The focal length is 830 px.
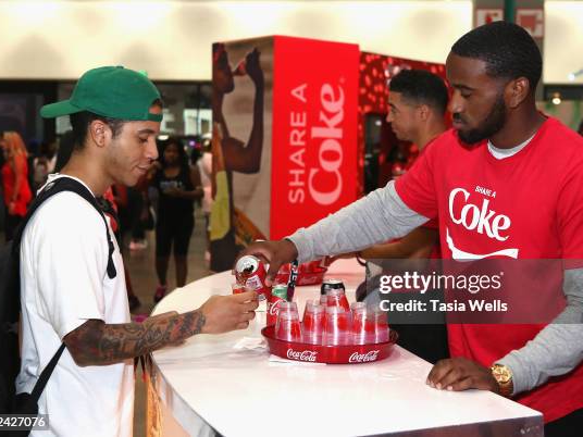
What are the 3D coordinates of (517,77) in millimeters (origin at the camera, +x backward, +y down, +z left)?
(-2057, -349, -559)

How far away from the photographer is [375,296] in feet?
8.53

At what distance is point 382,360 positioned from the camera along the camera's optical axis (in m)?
2.17

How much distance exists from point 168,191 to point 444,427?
5.93 meters

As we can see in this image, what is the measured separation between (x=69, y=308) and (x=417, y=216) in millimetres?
1179

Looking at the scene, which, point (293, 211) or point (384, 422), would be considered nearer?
point (384, 422)

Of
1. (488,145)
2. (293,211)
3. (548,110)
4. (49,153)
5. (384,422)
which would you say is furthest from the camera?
(49,153)

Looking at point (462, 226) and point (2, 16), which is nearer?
point (462, 226)

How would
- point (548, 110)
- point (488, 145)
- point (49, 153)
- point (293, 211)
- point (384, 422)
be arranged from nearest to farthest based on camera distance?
point (384, 422)
point (488, 145)
point (293, 211)
point (548, 110)
point (49, 153)

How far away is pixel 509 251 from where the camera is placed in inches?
81.0

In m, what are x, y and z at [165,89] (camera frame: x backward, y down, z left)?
(-12.46, -1.92, 1.87)

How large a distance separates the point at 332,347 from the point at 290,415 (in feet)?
1.29

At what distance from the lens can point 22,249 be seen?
6.36 ft

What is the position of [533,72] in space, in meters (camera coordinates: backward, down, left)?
(-2.09, -0.37, -0.61)

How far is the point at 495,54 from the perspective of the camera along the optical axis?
2.04 meters

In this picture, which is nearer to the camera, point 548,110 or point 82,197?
point 82,197

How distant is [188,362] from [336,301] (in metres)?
0.43

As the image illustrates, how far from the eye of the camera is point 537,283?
2056 millimetres

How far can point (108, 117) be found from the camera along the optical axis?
6.75ft

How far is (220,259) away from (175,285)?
242 cm

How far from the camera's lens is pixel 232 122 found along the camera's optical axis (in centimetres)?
604

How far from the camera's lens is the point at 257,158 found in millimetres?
5830

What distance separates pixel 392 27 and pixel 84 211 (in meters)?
11.1
